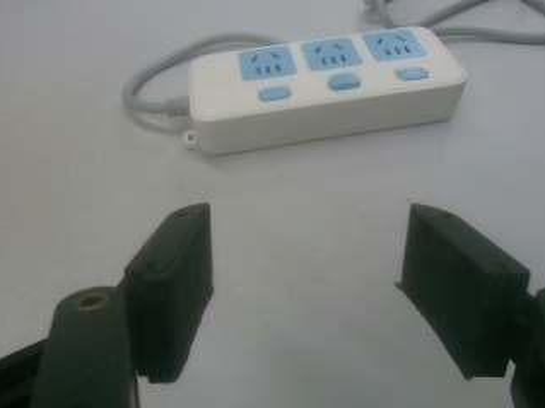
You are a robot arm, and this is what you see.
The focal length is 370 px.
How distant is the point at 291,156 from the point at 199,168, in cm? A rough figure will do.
About 6 centimeters, straight-line.
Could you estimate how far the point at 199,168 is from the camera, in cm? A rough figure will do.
It's roughly 23 centimeters from the lens.
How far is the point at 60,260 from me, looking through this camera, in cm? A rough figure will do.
Roughly 19 centimeters.
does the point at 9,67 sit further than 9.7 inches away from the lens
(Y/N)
Y
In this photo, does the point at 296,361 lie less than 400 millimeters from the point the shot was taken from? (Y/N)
Y
